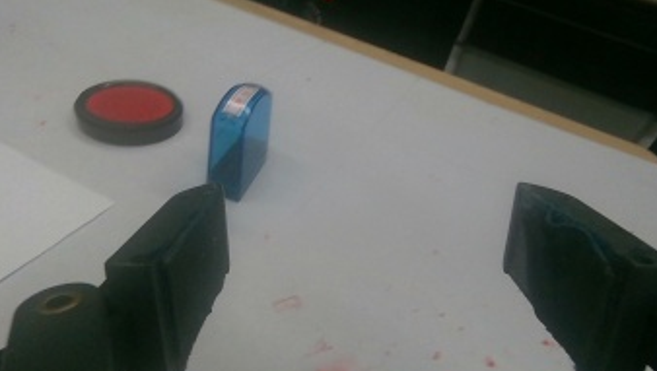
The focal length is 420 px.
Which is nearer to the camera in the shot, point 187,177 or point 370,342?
point 370,342

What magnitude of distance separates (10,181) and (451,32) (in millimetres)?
1662

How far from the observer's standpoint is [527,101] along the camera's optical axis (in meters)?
1.617

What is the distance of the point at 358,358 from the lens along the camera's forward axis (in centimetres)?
18.9

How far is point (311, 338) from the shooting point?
0.192 metres

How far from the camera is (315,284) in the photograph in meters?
0.218

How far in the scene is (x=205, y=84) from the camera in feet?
1.190

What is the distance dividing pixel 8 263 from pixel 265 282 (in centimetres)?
11.7

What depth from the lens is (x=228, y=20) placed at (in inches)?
19.33

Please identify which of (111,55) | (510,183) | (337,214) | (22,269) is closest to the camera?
(22,269)

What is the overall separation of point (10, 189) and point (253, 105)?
0.139m

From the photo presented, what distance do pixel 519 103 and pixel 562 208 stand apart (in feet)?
1.577

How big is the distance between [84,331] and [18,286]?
0.166m

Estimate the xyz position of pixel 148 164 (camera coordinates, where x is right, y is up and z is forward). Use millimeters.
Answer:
(-113, 13, 267)

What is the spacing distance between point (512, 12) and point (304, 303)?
1.595 metres

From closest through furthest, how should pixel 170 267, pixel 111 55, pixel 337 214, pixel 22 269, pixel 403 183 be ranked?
1. pixel 170 267
2. pixel 22 269
3. pixel 337 214
4. pixel 403 183
5. pixel 111 55

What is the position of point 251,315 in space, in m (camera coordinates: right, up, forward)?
(-0.036, -0.061, 0.196)

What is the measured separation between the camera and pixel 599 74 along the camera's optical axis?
1.458m

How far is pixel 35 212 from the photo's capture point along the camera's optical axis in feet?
0.720

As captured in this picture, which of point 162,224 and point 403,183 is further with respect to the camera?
point 403,183

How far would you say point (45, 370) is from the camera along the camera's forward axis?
0.051 meters

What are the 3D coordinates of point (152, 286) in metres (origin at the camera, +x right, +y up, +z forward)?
(-0.027, -0.016, 0.065)

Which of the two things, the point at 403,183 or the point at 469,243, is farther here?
the point at 403,183
